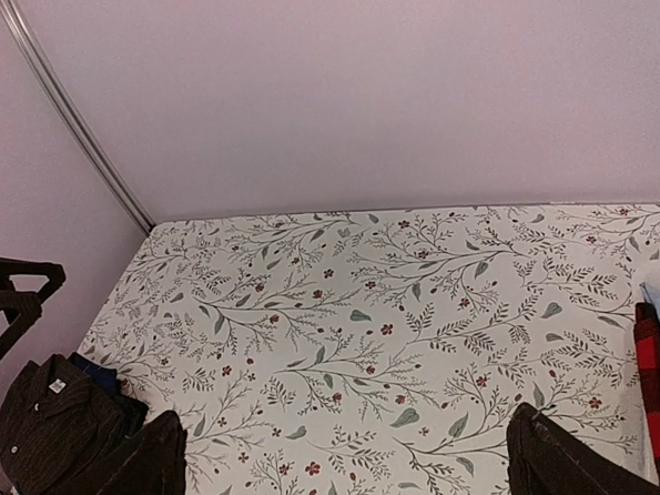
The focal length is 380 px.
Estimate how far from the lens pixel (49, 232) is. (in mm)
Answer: 641 mm
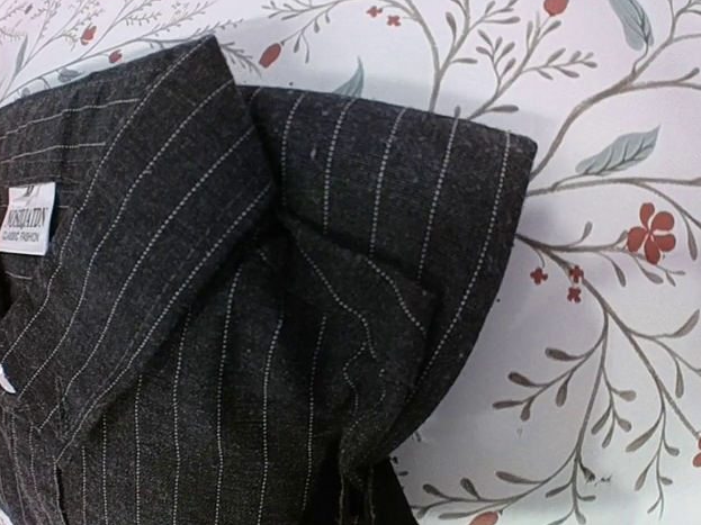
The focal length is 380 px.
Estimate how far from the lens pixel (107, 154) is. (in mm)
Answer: 78 mm
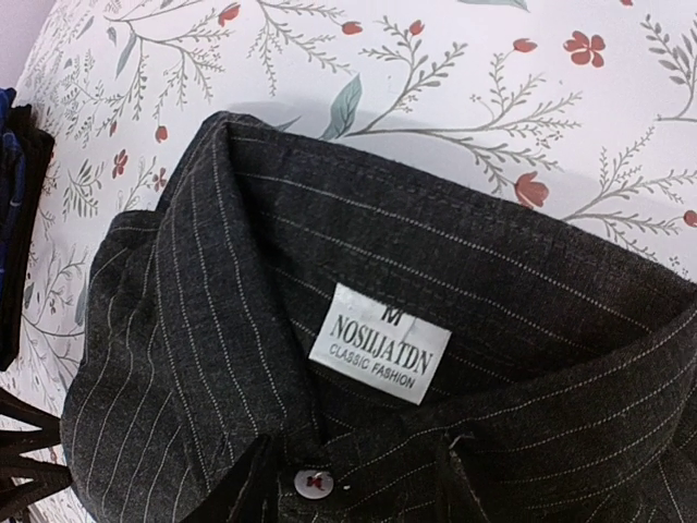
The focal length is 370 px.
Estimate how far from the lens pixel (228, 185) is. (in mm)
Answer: 107 mm
